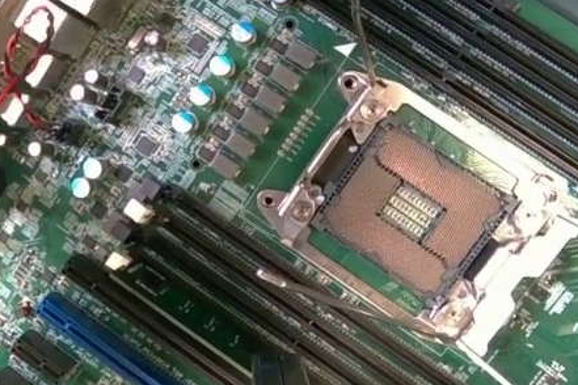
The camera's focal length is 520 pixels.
I need the width of the processor socket. Roughly is fine. Tell me briefly. Somewhere near 87 mm.
What's the z-distance of the processor socket from the camera? Roughly is fine. Tell me briefly. Its depth is about 201 mm.
